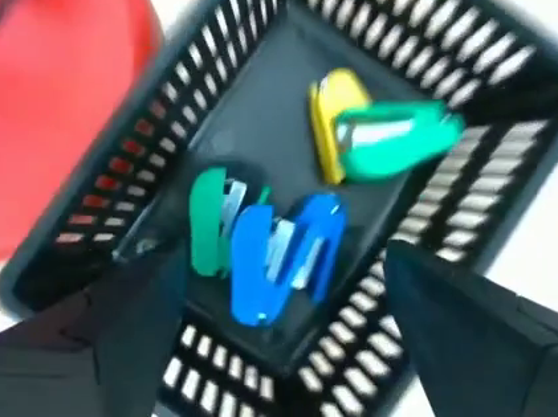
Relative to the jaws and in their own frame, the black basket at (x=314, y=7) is 0.7 in to the right, 2.5 in up and 3.3 in forward.
